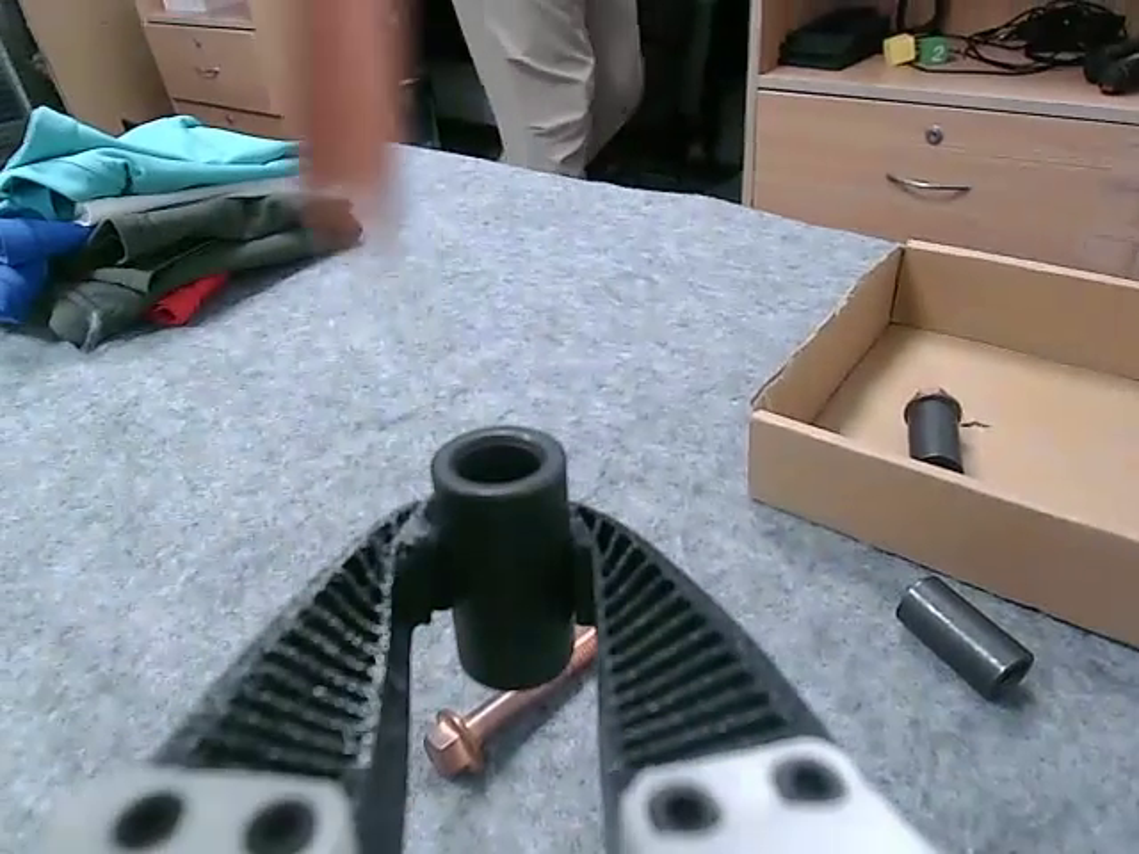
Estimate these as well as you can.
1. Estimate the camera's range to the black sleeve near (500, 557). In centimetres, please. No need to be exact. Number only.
12
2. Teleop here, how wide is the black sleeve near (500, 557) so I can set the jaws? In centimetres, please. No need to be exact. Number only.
2
